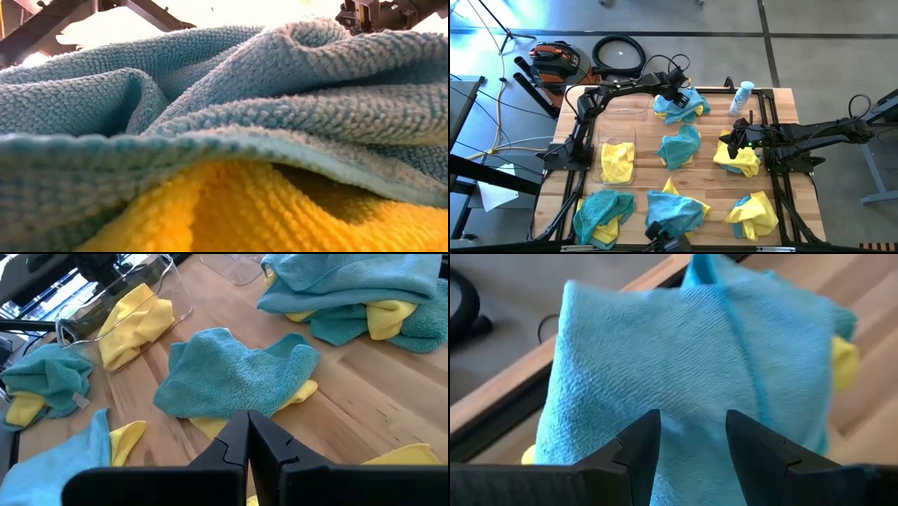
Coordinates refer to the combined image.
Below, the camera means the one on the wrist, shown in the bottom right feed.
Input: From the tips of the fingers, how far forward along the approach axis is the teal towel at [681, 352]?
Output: ~2 cm.
